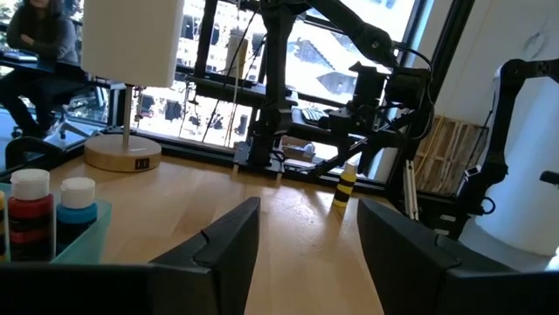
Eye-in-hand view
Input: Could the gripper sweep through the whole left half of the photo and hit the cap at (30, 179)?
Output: Yes
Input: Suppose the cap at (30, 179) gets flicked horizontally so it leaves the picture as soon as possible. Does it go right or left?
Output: Left
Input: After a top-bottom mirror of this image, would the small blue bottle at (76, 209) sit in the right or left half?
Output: Left
